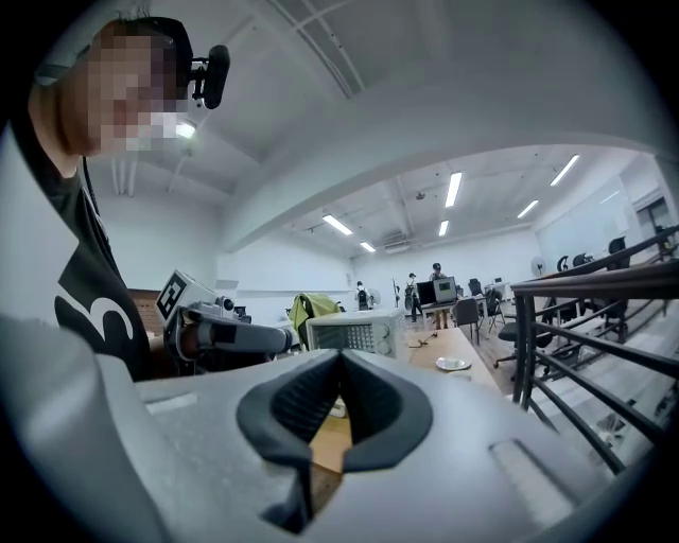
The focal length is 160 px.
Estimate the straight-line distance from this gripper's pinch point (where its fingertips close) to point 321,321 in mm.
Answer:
652

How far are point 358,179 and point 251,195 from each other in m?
1.772

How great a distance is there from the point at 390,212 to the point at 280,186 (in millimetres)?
3359

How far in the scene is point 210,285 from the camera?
2333 mm

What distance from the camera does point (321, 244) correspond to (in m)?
5.362

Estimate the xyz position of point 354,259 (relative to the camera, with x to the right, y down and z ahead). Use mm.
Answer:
(564, -514, 6247)

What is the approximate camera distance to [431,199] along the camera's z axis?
3.744 m

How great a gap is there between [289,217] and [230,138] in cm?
153.8

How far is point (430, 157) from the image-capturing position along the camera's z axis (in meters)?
1.135

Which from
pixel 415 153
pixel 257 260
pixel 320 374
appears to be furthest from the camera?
pixel 257 260

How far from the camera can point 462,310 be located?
7.313ft

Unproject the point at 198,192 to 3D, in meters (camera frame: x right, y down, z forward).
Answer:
(-2.628, -1.486, 2.210)

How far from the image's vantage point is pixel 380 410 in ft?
0.216

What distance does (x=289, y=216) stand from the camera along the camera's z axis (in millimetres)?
1882

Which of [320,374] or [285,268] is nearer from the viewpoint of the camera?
[320,374]

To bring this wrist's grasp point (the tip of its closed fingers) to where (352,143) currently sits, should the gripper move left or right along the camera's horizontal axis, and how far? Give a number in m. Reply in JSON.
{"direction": "right", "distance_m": 0.131}

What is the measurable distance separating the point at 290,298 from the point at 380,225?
11.592ft

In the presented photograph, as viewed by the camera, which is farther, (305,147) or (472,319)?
(472,319)

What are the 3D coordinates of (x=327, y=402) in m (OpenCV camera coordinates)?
(-0.009, 0.088, 0.090)

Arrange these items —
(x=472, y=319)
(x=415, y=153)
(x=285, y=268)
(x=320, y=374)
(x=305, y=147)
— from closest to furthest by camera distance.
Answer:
(x=320, y=374)
(x=415, y=153)
(x=305, y=147)
(x=472, y=319)
(x=285, y=268)

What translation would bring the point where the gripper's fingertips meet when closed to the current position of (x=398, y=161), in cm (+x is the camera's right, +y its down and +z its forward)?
(51.6, -102.8, 109.5)

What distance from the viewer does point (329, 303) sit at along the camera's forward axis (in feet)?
4.229

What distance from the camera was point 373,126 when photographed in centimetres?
125.7

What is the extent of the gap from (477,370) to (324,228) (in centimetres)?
455.7

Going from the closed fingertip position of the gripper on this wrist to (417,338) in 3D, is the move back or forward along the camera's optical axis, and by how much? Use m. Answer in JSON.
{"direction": "forward", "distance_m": 0.912}

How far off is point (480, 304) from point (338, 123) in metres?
3.592

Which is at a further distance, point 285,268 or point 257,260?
point 285,268
